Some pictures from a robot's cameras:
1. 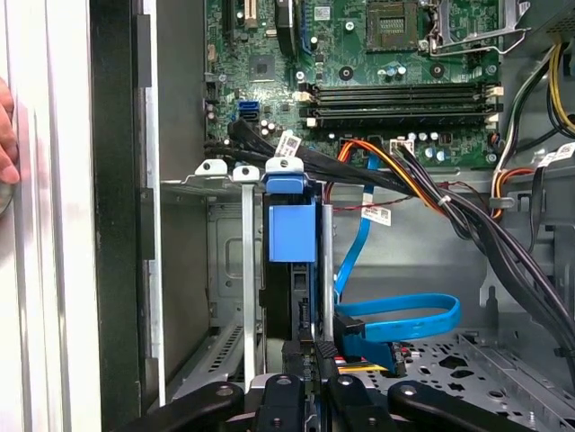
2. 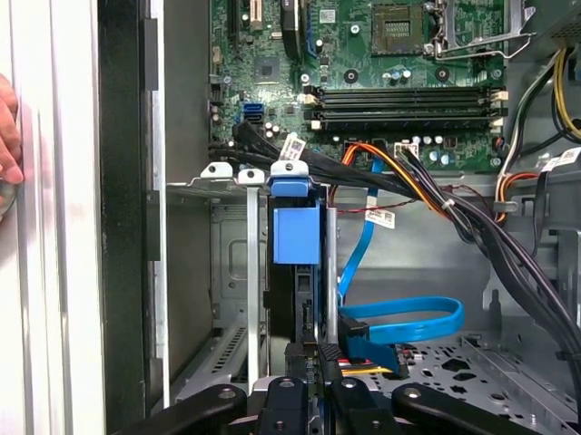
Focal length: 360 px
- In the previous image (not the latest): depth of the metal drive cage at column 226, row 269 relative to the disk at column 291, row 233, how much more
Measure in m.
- 0.159 meters.
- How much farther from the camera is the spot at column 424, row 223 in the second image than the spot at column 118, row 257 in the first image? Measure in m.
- 0.166 meters.
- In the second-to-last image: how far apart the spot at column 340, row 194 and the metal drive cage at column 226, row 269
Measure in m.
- 0.122 meters.
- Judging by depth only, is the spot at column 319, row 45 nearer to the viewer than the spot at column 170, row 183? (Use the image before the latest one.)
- No.
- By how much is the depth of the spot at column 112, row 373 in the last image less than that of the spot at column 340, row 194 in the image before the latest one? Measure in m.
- 0.157 meters.
